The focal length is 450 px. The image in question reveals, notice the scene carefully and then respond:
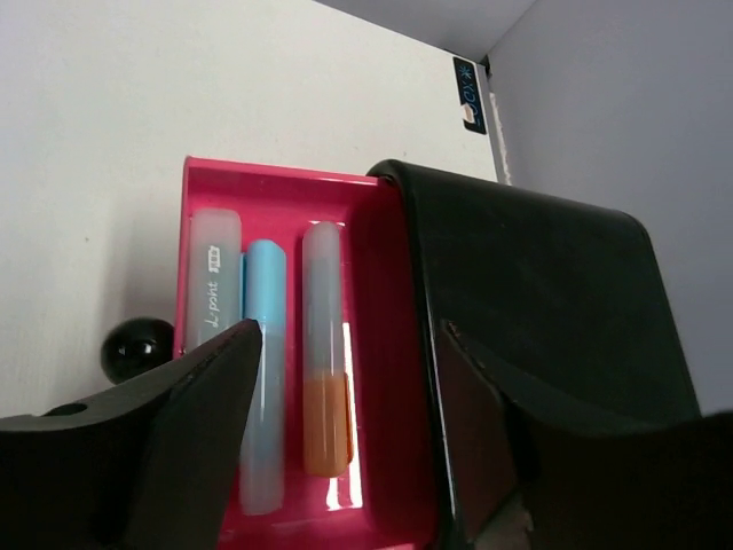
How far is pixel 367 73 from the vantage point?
48.7 cm

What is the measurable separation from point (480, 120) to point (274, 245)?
1.419ft

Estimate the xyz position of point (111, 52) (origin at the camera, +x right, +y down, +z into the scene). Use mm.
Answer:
(-207, -186, 359)

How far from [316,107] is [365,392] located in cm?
32.0

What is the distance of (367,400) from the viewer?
21.6 centimetres

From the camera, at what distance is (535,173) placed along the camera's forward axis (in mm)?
524

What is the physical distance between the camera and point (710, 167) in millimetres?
356

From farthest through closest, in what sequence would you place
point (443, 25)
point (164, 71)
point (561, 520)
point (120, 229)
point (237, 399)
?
point (443, 25) → point (164, 71) → point (120, 229) → point (237, 399) → point (561, 520)

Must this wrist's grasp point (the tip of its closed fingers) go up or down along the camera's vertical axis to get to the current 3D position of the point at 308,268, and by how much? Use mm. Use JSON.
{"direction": "up", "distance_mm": 23}

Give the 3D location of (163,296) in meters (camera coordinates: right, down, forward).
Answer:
(-0.146, 0.010, 0.320)

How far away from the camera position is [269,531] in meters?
0.18

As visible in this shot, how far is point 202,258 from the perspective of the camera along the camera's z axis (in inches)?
7.38

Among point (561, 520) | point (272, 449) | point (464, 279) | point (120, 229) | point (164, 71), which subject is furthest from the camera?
point (164, 71)

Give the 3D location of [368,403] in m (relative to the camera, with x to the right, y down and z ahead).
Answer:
(0.001, 0.059, 0.215)

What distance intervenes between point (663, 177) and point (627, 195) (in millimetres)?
35

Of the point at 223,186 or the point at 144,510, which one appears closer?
the point at 144,510

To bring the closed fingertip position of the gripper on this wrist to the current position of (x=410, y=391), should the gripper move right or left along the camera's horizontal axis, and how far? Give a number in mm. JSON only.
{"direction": "right", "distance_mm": 25}

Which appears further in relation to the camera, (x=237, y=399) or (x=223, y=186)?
(x=223, y=186)

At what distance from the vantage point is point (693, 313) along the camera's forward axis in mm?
360

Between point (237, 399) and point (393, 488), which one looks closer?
point (237, 399)

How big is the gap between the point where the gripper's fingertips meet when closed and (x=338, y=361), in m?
0.06

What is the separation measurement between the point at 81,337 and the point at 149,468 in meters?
0.26

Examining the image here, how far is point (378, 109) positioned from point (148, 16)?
0.23m

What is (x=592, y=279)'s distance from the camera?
250 mm

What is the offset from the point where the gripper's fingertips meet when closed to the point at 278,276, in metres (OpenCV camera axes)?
(-0.034, -0.019, 0.057)

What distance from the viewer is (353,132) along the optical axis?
1.482ft

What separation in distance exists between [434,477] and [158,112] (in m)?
0.34
